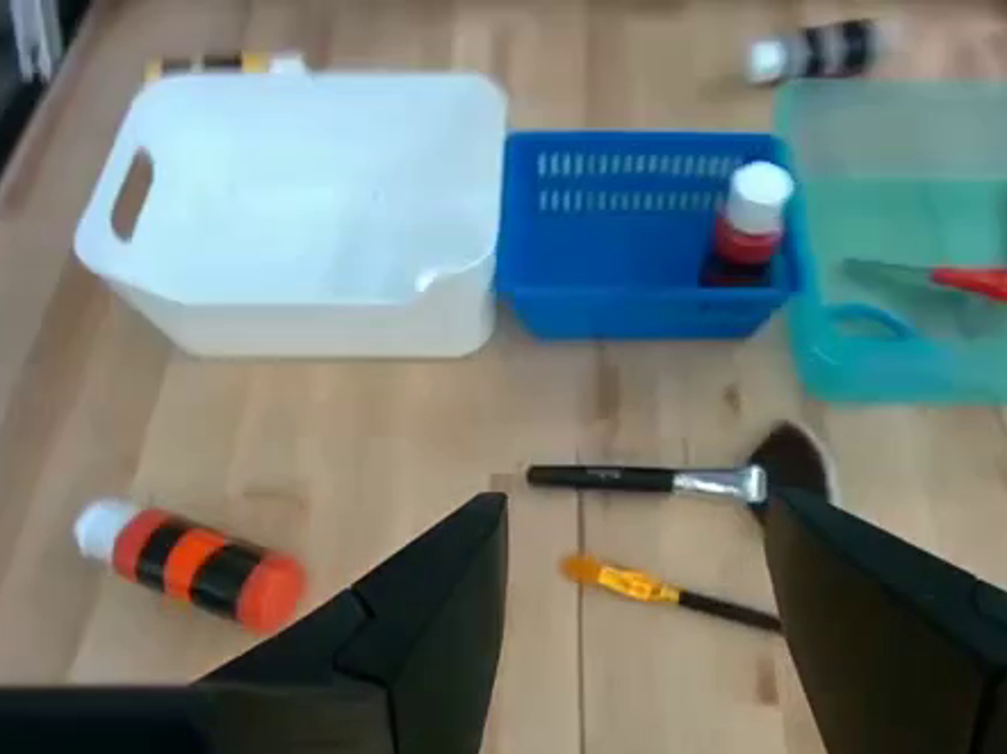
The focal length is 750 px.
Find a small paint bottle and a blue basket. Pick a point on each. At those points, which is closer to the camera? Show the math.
Small paint bottle: at (201, 566), depth ≈ 31.5 cm
Blue basket: at (616, 192), depth ≈ 44.4 cm
Depths: 31.5 < 44.4
Closer to the camera: small paint bottle
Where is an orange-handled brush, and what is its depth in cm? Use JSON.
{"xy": [636, 584], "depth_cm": 34.2}
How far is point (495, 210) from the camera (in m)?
0.357
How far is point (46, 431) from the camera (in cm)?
37.8
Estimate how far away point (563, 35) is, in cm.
54.7
